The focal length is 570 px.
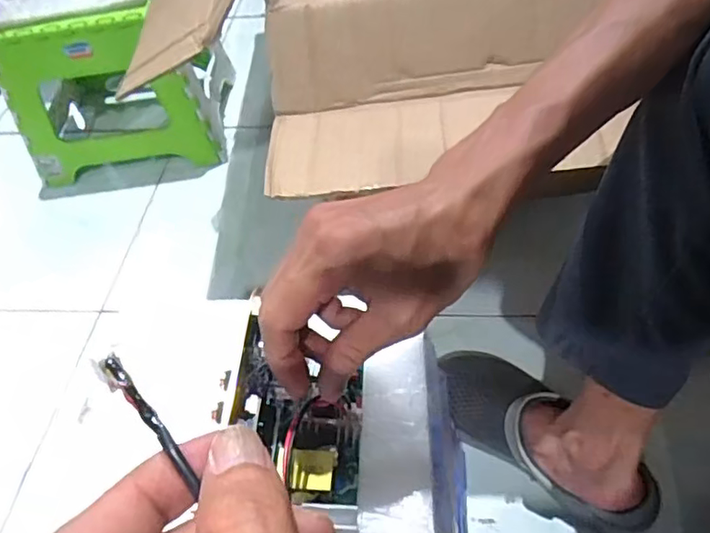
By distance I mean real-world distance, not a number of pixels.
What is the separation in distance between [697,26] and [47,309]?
0.841m

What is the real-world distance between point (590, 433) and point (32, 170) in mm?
959

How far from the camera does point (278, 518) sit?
122 millimetres

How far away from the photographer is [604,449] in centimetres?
50.3

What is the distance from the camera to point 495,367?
66.1cm

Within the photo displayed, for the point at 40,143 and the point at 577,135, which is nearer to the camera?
the point at 577,135

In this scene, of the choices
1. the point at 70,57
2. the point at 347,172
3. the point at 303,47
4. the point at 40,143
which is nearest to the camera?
the point at 347,172

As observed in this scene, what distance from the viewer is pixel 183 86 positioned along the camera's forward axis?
0.879 metres

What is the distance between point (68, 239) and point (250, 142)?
333 millimetres

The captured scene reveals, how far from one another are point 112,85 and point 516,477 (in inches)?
39.05

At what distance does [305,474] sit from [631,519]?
0.402 meters

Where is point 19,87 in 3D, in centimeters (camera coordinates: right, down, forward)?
(-49.3, -26.4, 84.8)

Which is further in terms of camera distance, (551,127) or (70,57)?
(70,57)

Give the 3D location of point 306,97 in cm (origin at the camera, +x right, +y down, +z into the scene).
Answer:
(-4.1, -14.6, 49.0)

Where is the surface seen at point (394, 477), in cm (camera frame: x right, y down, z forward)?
(2.2, 11.6, 32.1)

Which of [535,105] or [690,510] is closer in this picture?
[535,105]

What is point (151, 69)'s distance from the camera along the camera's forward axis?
1.854 feet

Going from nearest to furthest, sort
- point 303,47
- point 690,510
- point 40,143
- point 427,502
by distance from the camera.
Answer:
point 427,502 < point 303,47 < point 690,510 < point 40,143

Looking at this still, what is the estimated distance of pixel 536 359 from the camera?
2.276ft

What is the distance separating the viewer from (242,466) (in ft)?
0.446

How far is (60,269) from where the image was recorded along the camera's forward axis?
86.8 centimetres

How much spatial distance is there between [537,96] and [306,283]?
6.22 inches

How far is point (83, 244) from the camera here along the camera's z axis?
2.919 feet
